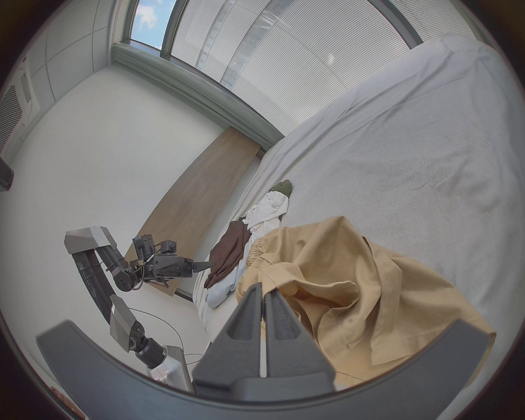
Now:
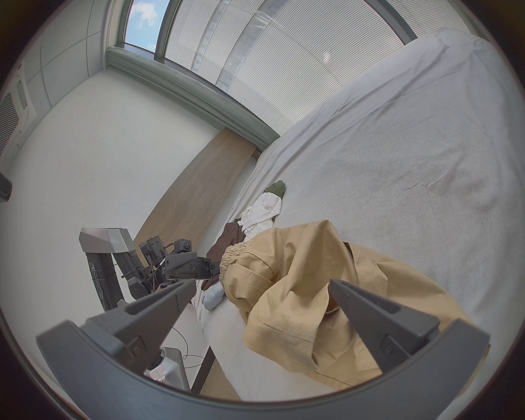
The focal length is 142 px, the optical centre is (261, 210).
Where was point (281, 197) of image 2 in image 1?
[288, 196]
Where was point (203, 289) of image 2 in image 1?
[206, 287]
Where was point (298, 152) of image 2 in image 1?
[304, 153]
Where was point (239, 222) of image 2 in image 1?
[244, 221]
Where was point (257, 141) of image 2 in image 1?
[261, 140]
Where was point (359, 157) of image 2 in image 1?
[368, 158]
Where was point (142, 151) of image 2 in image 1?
[146, 147]
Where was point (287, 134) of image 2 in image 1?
[293, 134]
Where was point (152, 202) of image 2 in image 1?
[155, 199]
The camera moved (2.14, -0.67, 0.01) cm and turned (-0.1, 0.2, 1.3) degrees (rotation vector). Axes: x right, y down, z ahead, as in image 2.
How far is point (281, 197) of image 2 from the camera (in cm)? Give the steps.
Match in image 1: (288, 196)
Lens distortion: small
Without the rotation = (288, 196) rotated by (0.1, -0.2, -1.3) degrees = (287, 195)
Parallax in x = 287 - 281 = 6 px, too small to triangulate
Estimated depth ≈ 50.3 cm
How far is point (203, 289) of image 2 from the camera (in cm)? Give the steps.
Match in image 1: (206, 287)
Lens distortion: too large to triangulate
Estimated depth ≈ 52.1 cm
